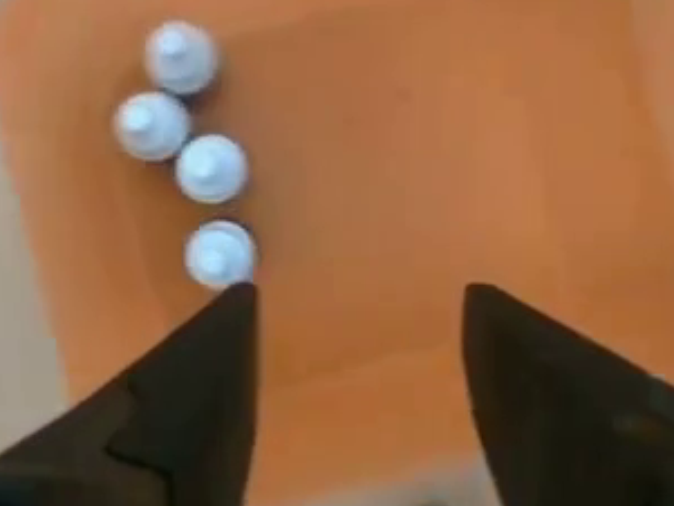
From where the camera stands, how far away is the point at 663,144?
0.230 m

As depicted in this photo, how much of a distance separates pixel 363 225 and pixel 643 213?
0.088 metres

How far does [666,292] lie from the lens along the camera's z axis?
233 millimetres

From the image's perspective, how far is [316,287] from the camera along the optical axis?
8.85 inches

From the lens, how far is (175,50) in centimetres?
17.3

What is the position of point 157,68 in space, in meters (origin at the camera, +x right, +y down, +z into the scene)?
(-0.045, -0.046, 0.178)

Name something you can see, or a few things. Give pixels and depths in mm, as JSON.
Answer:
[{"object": "orange tray", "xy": [487, 117], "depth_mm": 225}]

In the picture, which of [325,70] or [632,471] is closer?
[632,471]

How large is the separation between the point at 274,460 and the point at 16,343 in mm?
87

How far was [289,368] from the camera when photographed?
226 millimetres

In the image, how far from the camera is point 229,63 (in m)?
0.218

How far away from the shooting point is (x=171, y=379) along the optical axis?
2.89 inches

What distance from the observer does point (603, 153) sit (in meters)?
0.229

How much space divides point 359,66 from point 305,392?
0.102 meters

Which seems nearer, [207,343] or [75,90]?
[207,343]

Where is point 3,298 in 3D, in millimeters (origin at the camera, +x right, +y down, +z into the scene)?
(-102, 14, 218)

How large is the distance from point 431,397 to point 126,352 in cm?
9.5

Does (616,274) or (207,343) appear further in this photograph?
(616,274)
